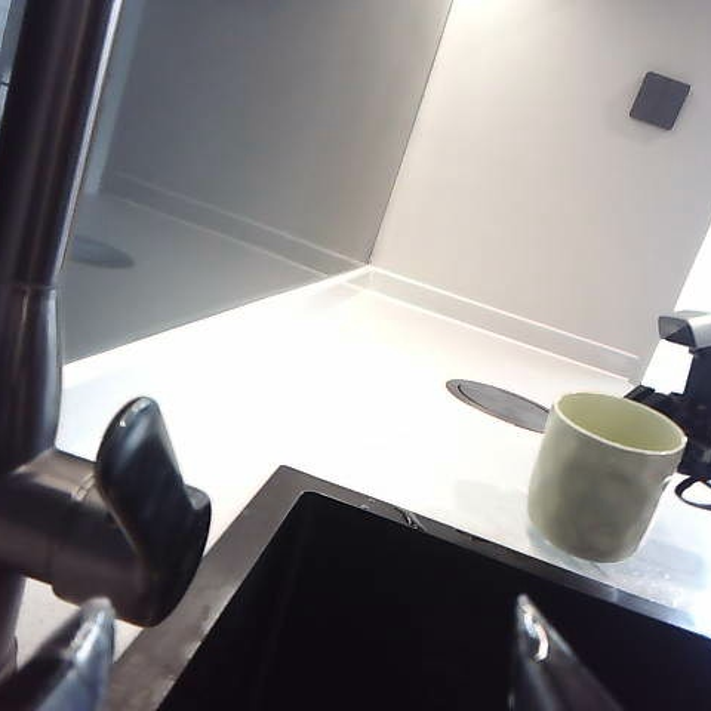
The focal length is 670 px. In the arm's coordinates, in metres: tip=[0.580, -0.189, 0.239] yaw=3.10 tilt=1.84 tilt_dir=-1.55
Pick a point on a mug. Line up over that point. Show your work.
Mug: at (603, 476)
Going straight down, the gripper lands: below the picture
Offset right in the picture ≈ 0.180 m
Offset up in the picture ≈ 0.335 m
Picture right, in the arm's axes = (cos(yaw), sin(yaw)) = (cos(3.10), sin(3.10)) = (-0.999, 0.042)
Picture up, in the arm's axes = (-sin(yaw), cos(yaw)) = (-0.042, -0.999)
Move = offset right × picture right + offset up × picture up = 0.180 × (-0.999, 0.042) + 0.335 × (-0.042, -0.999) = (-0.194, -0.327) m
Target = tip + move = (0.580, -0.189) + (-0.194, -0.327) = (0.386, -0.516) m
Length of the move = √((-0.194)² + (-0.327)²) = 0.380 m
Lined up to begin with (within 0.02 m)? 0.380 ≥ 0.02, so no
